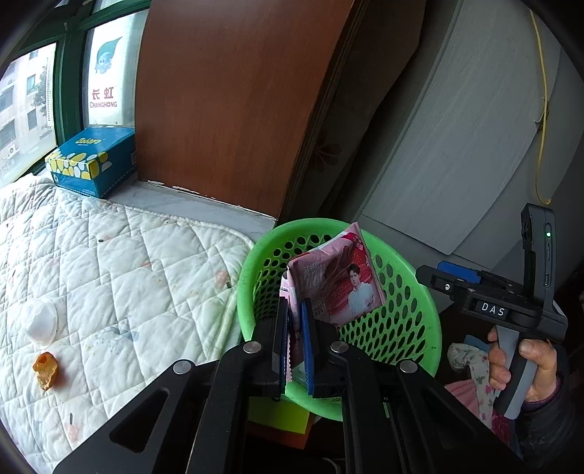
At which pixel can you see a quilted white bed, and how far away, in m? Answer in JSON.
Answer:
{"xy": [120, 277], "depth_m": 0.227}

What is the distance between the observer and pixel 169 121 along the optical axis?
0.275m

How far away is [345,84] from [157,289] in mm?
584

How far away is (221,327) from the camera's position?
23.0 cm

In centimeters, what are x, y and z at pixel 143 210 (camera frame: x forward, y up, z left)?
(31.1, 6.2, 24.4)

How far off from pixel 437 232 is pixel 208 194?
63.3cm

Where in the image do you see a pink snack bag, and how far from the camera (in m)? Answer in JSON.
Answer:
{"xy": [336, 284], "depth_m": 0.148}

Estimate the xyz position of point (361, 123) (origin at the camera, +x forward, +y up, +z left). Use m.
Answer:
(0.509, 0.332, -0.186)

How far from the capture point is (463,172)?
1.425 ft

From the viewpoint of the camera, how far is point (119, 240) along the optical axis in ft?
0.851

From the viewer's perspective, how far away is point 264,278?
0.298 meters

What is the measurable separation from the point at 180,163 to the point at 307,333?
358 mm

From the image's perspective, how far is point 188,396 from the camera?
0.054m

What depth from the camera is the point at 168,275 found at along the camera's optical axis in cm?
25.2

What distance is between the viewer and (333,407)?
0.499 feet

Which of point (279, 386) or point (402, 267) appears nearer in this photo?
point (279, 386)

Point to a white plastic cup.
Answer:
[42, 323]

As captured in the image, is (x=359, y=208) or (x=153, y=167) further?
(x=359, y=208)

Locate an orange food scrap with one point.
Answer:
(46,369)

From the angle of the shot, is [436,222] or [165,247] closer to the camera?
[165,247]

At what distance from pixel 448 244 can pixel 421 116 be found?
1.380 ft
